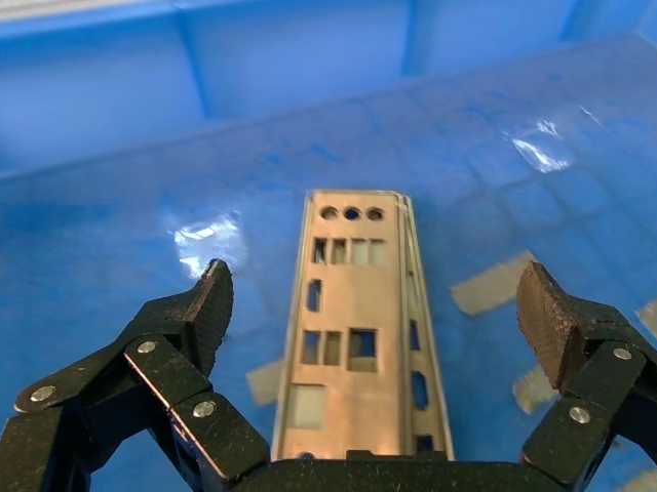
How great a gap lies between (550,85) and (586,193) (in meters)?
0.092

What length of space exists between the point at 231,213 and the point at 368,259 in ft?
0.236

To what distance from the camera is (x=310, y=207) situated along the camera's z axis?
0.206 metres

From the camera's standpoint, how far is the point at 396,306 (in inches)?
6.83

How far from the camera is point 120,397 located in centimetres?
10.2

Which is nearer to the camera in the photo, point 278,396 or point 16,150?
point 278,396

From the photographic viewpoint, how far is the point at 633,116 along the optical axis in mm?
262

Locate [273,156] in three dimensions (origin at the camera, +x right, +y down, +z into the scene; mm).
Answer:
(-29, -47, 238)

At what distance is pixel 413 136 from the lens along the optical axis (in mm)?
249

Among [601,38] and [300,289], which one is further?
[601,38]

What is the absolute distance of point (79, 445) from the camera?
94 millimetres

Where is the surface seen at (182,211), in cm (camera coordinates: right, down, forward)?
(-6.9, -1.6, 21.6)

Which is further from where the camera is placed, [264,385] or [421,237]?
[421,237]

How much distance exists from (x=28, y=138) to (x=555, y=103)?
28.9 cm

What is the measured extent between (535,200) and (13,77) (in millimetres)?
244

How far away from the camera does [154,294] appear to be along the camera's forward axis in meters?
0.191

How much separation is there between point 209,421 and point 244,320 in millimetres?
101

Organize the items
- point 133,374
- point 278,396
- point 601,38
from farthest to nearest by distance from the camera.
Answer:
point 601,38 → point 278,396 → point 133,374

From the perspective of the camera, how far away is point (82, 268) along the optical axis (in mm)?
198

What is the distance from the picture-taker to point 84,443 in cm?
9.7

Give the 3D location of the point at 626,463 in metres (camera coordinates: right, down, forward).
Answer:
(0.108, 0.079, 0.153)

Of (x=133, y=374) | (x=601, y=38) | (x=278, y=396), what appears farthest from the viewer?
(x=601, y=38)

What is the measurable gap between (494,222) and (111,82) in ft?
0.629
